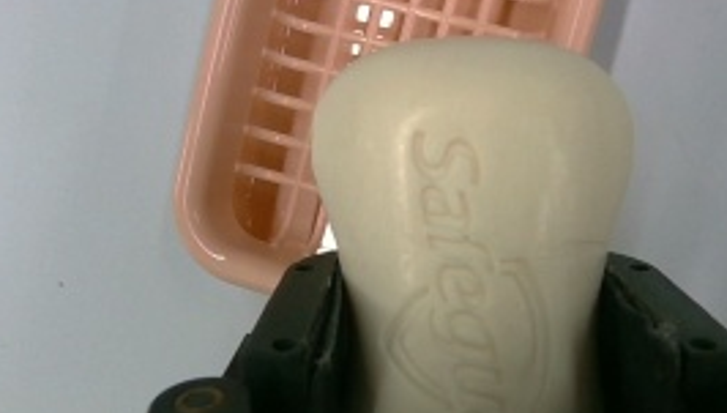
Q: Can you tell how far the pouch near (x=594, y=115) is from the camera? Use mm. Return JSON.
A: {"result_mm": null}
Q: How far apart, point to point, are the surface at (x=195, y=143) and the surface at (x=400, y=326)? Use mm. Return JSON.
A: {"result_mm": 86}
Q: Point to a slatted pink soap dish. Return JSON.
A: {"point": [250, 132]}
Q: Where along the depth axis is the surface at (x=465, y=187), counting from the camera? Use mm. Return JSON.
A: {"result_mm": 79}
